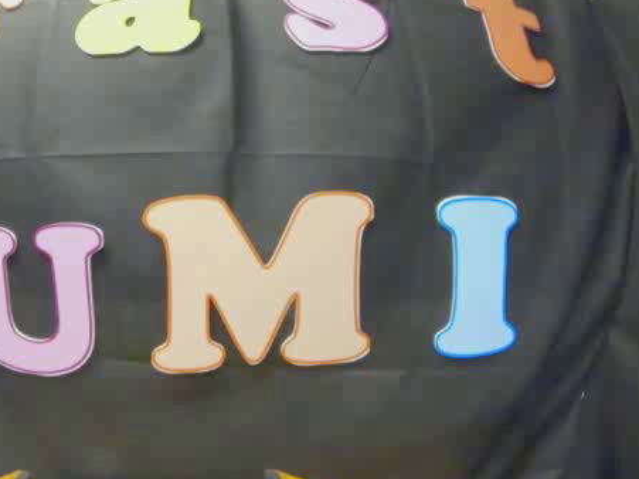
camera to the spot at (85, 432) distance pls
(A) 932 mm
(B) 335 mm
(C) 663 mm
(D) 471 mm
(C) 663 mm
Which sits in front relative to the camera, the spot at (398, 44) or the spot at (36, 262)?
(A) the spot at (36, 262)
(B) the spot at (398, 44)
(A) the spot at (36, 262)
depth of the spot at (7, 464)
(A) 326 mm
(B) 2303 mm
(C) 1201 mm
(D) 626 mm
(D) 626 mm
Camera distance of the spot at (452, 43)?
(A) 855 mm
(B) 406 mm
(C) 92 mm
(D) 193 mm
(A) 855 mm
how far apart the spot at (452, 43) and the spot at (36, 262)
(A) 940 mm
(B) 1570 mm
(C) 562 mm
(A) 940 mm
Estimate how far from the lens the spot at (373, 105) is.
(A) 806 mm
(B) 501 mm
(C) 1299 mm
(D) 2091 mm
(A) 806 mm
